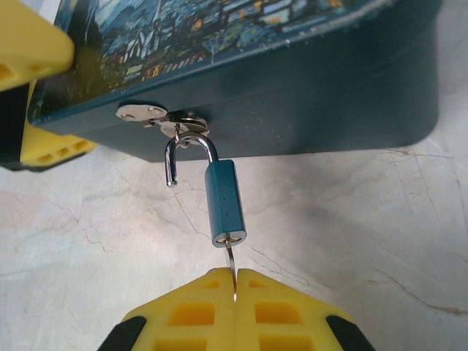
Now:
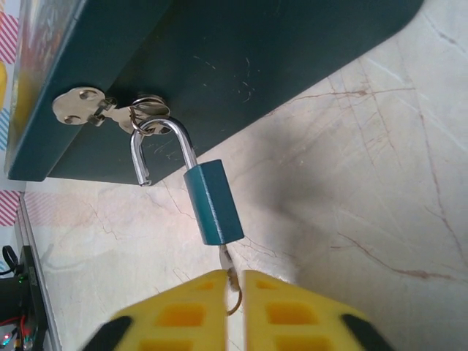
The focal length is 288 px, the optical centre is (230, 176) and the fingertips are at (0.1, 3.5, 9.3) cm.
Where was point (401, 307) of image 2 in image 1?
[435, 339]
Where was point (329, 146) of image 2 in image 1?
[370, 192]
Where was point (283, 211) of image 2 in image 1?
[318, 243]
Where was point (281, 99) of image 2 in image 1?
[325, 145]
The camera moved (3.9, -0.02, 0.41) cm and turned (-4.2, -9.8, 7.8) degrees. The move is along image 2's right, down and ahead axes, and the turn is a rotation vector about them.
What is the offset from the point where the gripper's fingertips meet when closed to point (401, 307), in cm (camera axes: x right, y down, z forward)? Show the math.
Match in image 1: (435, 339)
Lens distortion: small
Without the rotation = (435, 339) rotated by (4.2, 9.8, -7.8) degrees = (533, 300)
Disparity in x = 533 - 401 = 132 px
Pixels from centre = 533 - 230 = 303 px
Depth = (focal length * move right - pixels from centre * move ahead) / disparity = (288 * 3.9 - 303 * 0.41) / 132 = (1123.2 - 124.23) / 132 = 998.97 / 132 = 7.6 cm
Right of the camera = (x - centre x) * depth / focal length = (401 - 230) * 7.6 / 288 = 4.5 cm
Down from the camera = (y - centre y) * depth / focal length = (307 - 176) * 7.6 / 288 = 3.5 cm
From the fingertips = (right, down, depth) - fingertips = (4.5, 3.5, 7.6) - (0.1, 3.5, 9.3) = (4.4, 0.0, -1.7) cm
Would closing now pinch that exact spot? maybe
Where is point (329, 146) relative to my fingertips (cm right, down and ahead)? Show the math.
Match in image 1: (370, 192)
Lens distortion: small
Without the rotation = (370, 192) rotated by (4.2, 9.8, -7.8) degrees = (437, 147)
Disparity in x = 437 - 329 = 108 px
Pixels from centre = 437 - 230 = 207 px
Depth = (focal length * move right - pixels from centre * move ahead) / disparity = (288 * 3.9 - 207 * 0.41) / 108 = (1123.2 - 84.87) / 108 = 1038.33 / 108 = 9.6 cm
Right of the camera = (x - centre x) * depth / focal length = (329 - 230) * 9.6 / 288 = 3.3 cm
Down from the camera = (y - centre y) * depth / focal length = (146 - 176) * 9.6 / 288 = -1.0 cm
From the fingertips = (right, down, depth) - fingertips = (3.3, -1.0, 9.6) - (0.1, 3.5, 9.3) = (3.2, -4.5, 0.3) cm
Would closing now pinch that exact spot? no
